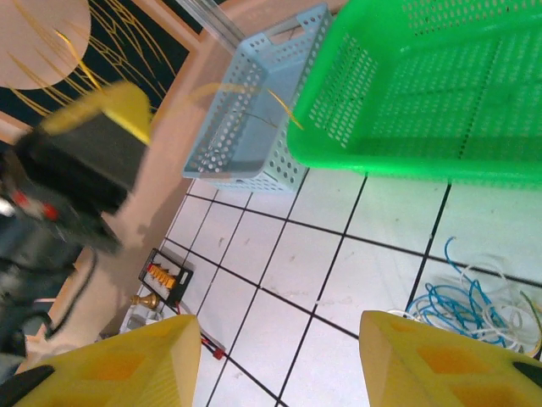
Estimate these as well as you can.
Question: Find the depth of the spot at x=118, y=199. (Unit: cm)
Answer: 22.7 cm

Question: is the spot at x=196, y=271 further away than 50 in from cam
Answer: no

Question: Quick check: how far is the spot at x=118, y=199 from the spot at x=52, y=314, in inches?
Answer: 22.2 in

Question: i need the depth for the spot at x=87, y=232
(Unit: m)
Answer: 0.191 m

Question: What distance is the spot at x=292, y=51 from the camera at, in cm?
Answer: 59.7 cm

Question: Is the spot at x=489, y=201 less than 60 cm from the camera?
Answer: yes

